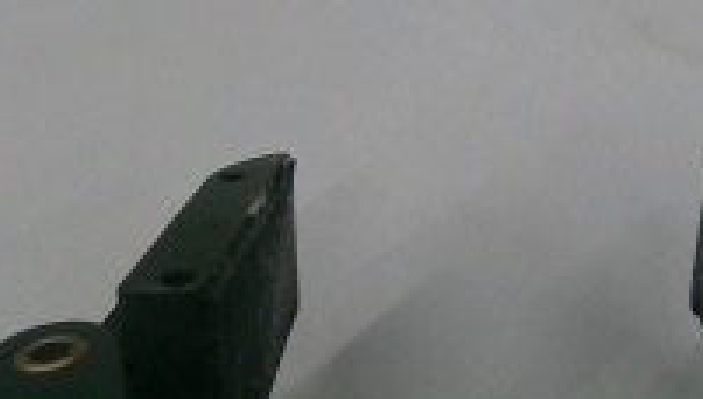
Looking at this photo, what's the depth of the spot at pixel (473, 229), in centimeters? About 12.8 cm.
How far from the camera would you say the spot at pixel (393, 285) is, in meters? Roughly 0.124 m from the viewpoint.
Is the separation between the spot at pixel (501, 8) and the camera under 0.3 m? Yes.
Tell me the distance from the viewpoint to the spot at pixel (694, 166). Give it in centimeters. Its depth is about 12.7 cm.
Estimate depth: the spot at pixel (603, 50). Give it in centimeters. Close to 14.5 cm.
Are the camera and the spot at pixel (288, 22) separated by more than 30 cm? No.
